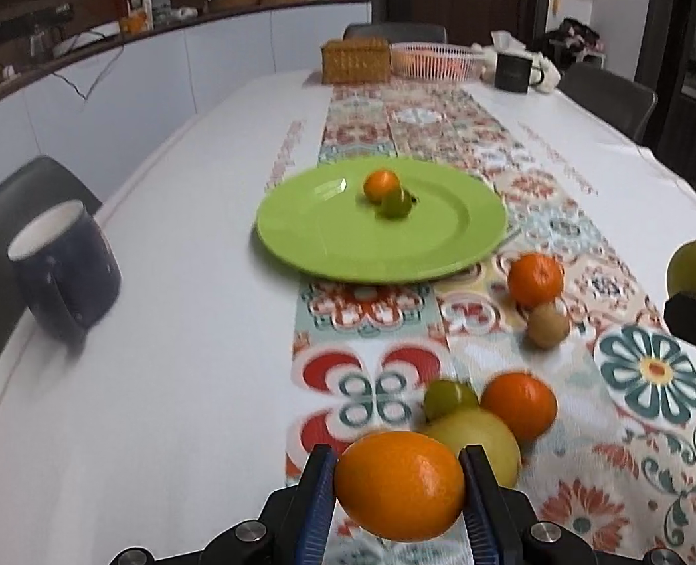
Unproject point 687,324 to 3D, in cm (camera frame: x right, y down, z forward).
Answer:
(12.7, 1.0, 11.5)

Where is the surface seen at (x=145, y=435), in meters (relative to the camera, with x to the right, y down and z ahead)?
(-0.126, 0.086, 0.214)

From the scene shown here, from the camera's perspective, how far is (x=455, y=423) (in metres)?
0.16

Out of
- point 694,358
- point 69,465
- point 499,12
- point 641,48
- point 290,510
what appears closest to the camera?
point 290,510

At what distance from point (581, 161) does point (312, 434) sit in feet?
1.78

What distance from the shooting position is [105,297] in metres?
0.30

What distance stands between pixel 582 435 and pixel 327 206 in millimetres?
296

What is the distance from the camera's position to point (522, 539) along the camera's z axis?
6.1 centimetres

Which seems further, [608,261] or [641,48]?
[641,48]

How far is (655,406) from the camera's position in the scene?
19.9cm

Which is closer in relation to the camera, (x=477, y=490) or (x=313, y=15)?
(x=477, y=490)

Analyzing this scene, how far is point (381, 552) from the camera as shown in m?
0.16

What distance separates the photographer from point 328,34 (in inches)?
67.43

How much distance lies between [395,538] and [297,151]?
1.698ft

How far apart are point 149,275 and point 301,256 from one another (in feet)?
0.49

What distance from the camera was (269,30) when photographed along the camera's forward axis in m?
1.68

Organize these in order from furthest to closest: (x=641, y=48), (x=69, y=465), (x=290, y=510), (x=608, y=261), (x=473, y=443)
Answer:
(x=641, y=48) → (x=608, y=261) → (x=69, y=465) → (x=473, y=443) → (x=290, y=510)

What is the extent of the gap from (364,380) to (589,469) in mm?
141

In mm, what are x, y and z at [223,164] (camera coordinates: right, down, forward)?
(-171, -165, 528)

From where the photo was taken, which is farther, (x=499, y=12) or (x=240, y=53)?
(x=499, y=12)

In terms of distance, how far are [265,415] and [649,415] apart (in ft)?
0.78

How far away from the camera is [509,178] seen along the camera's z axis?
17.67 inches

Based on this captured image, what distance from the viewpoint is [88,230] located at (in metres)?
0.28
